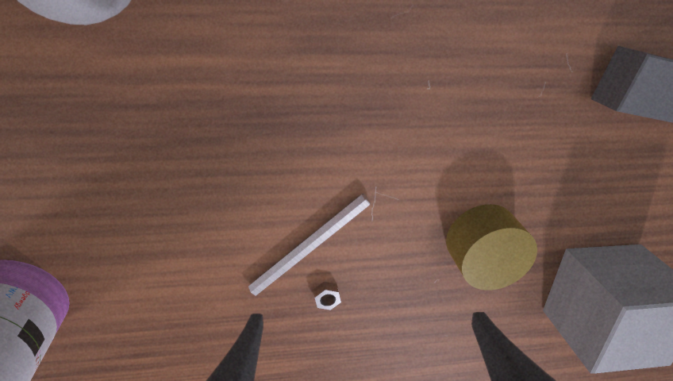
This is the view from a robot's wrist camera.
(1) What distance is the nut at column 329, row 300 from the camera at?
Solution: 0.231 m
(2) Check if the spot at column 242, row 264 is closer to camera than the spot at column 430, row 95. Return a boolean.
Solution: False
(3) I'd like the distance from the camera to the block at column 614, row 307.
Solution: 0.205 m
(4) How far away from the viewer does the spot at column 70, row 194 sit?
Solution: 0.183 m
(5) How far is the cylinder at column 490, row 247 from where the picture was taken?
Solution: 0.203 m
